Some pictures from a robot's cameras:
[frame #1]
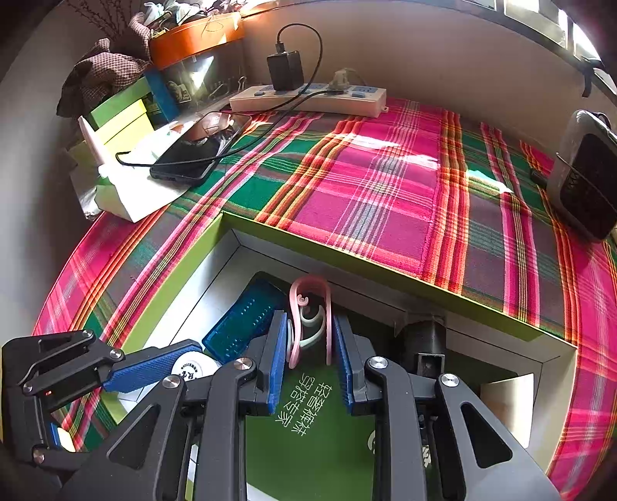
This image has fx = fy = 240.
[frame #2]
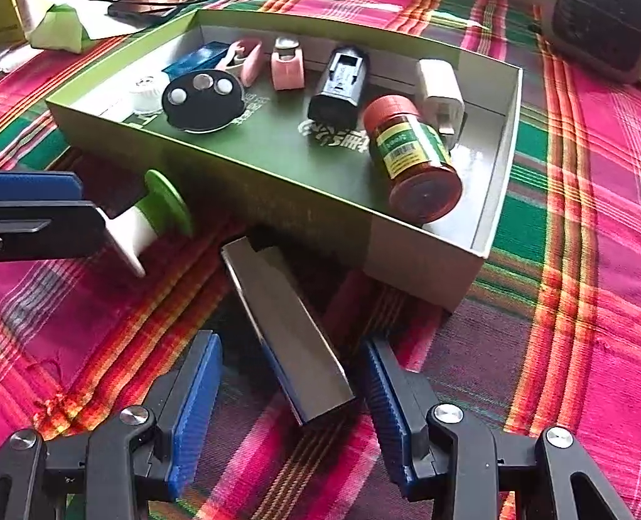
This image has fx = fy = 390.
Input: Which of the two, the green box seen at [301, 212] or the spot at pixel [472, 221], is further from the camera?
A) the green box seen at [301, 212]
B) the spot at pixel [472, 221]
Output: B
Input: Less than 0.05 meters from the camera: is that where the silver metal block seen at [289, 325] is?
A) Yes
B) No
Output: B
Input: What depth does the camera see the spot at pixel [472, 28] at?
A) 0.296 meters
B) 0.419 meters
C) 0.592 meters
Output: A
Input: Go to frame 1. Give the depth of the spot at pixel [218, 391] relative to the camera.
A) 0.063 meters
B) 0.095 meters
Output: A
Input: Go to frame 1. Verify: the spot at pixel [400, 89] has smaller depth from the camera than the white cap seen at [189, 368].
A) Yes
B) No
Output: B
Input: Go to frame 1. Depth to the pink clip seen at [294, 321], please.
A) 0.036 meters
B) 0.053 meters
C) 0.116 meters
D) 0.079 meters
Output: C
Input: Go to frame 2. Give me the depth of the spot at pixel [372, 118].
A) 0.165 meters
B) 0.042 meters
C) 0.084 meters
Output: A
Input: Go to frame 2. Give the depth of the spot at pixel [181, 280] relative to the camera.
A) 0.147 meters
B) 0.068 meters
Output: A
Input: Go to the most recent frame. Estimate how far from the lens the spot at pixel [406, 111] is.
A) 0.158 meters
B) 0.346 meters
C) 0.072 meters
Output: A
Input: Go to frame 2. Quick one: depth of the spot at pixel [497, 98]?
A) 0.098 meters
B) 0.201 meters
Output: B
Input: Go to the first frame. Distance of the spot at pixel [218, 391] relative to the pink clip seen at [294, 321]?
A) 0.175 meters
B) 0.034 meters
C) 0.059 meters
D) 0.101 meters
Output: C
